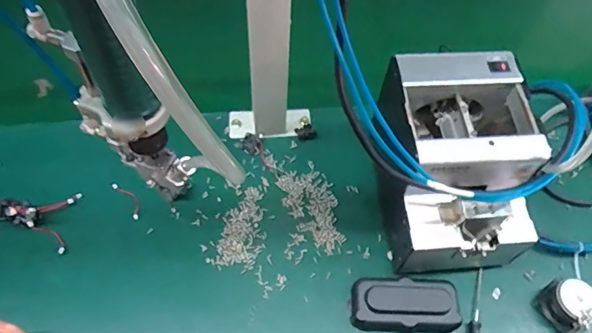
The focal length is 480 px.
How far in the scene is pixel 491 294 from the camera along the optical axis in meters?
0.51

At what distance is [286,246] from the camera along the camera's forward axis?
0.52 metres

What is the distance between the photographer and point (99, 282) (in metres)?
0.50

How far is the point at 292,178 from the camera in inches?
22.26

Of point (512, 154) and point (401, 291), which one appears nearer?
point (512, 154)

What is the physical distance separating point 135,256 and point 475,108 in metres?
0.39

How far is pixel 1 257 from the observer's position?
0.49m

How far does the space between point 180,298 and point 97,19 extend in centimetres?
27.5

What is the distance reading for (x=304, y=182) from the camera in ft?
1.85

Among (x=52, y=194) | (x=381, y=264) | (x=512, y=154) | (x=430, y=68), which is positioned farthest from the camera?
(x=52, y=194)

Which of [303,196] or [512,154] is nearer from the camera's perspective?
[512,154]

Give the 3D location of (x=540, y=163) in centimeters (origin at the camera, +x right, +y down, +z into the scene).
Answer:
(22.3, -0.3, 43.0)

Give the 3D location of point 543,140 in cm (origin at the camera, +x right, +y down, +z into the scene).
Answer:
(22.6, -2.4, 43.0)

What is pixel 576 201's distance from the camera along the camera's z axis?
56.7cm

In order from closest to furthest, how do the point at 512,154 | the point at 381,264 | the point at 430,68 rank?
the point at 512,154
the point at 430,68
the point at 381,264

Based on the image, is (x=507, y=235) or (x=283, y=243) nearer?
(x=507, y=235)

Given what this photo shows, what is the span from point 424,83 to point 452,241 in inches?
6.02

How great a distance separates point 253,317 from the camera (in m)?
0.49

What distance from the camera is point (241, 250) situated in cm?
51.8

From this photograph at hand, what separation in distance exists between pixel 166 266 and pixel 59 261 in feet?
0.34

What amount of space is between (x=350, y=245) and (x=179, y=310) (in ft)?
0.62

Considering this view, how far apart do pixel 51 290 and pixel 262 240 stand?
0.21 m

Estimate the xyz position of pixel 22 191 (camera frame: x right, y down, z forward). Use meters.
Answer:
(-0.309, 0.028, 0.560)
